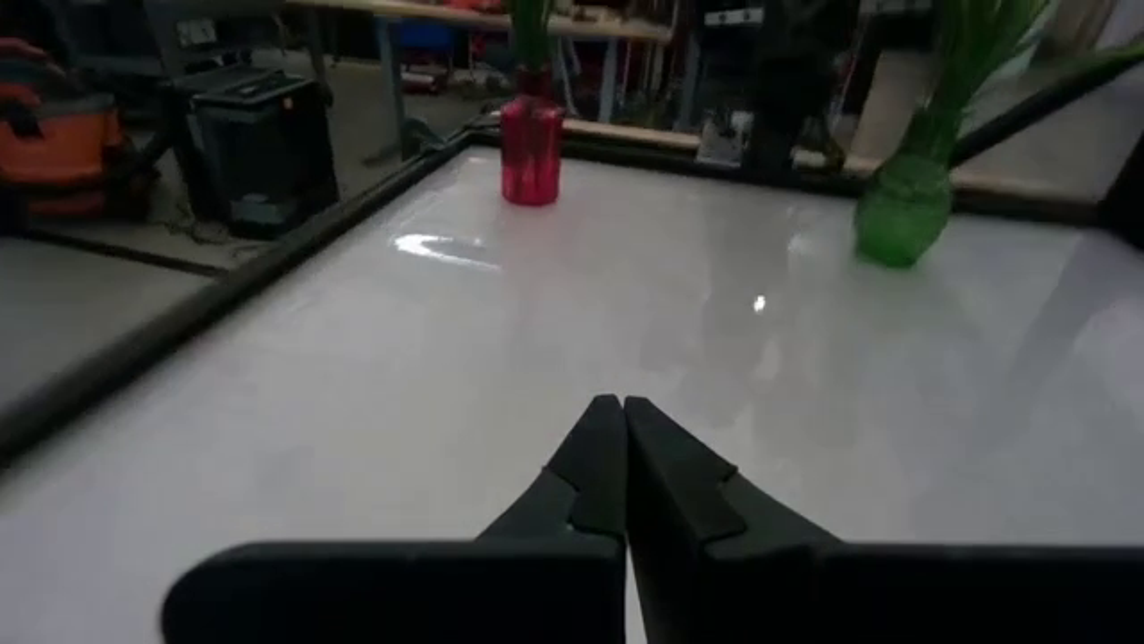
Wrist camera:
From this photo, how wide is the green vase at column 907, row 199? Around 6.8 centimetres
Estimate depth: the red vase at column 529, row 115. Around 53.8 centimetres
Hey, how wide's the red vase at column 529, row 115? Around 5.5 centimetres
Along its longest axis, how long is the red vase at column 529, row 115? Around 12.2 centimetres
